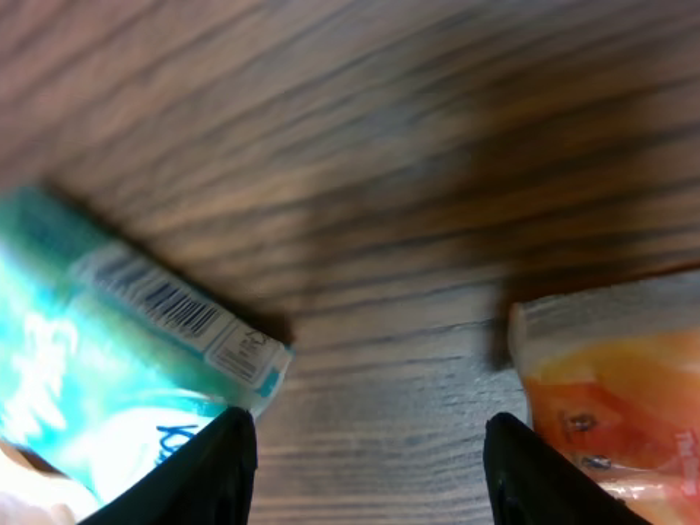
Find the depth of the spot at pixel (511,155).
Options: 17 cm | 32 cm | 60 cm | 9 cm
9 cm
What's the depth of the spot at pixel (374,200) in this frame?
Options: 15 cm | 10 cm
10 cm
Tell me the distance from the viewpoint to the spot at pixel (444,142).
Options: 9 cm | 5 cm | 3 cm | 15 cm
9 cm
I'd like to know the distance between the spot at pixel (117,409) and the spot at pixel (444,142).
Options: 2 cm | 4 cm | 9 cm
9 cm
Range to the spot at pixel (225,484)?
Options: 5 cm | 8 cm
8 cm
Give me the depth of the spot at pixel (117,409).
Options: 33 cm | 56 cm | 19 cm | 11 cm
11 cm
Depth estimate for the spot at pixel (537,368), please.
Options: 5 cm | 3 cm | 18 cm | 10 cm
10 cm
